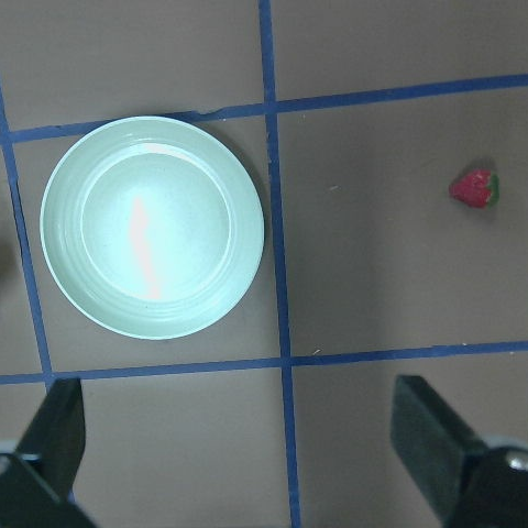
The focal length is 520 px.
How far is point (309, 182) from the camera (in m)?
0.454
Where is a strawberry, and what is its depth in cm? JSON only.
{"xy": [475, 189], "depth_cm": 42.1}
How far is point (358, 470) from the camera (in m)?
0.521
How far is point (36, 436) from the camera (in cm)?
11.3
